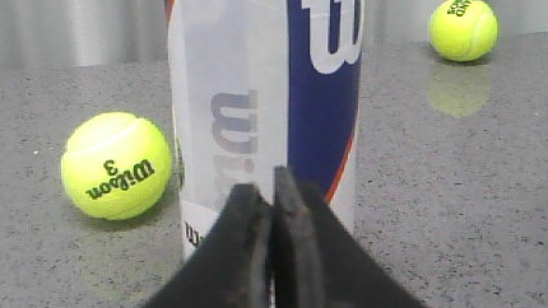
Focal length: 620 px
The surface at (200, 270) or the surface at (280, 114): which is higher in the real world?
The surface at (200, 270)
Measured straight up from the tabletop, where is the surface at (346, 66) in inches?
Around 6.3 inches
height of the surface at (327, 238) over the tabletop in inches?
Around 7.3 inches
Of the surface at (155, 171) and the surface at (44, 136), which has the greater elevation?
The surface at (155, 171)
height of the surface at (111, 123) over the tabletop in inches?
Around 2.5 inches
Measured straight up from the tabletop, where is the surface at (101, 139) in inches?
Around 2.3 inches
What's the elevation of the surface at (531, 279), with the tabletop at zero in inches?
Around 0.0 inches
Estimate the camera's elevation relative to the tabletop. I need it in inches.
Around 9.5 inches
